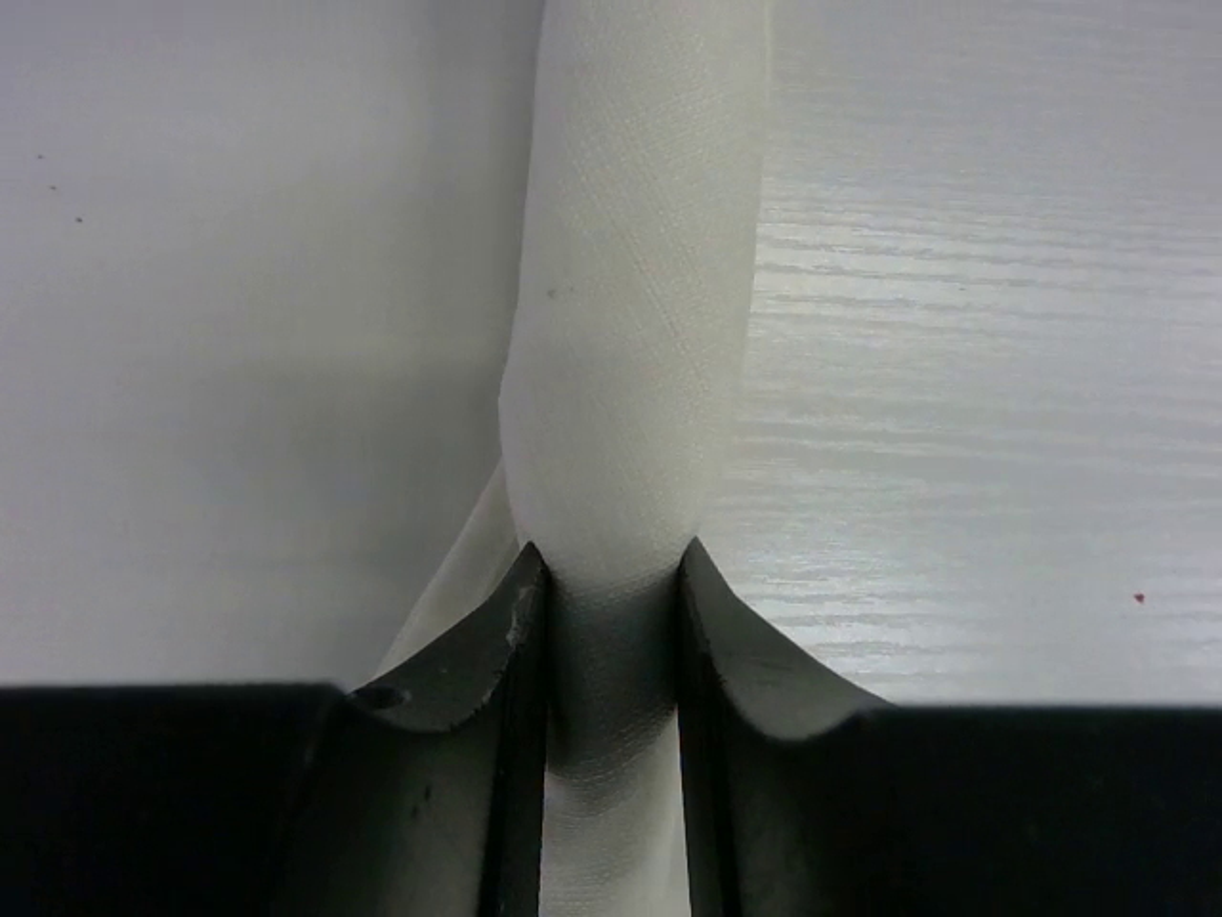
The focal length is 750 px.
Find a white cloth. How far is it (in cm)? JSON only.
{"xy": [652, 90], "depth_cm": 12.3}
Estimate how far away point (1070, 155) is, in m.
0.151
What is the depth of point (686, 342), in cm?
12.7
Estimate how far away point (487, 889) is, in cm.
7.1
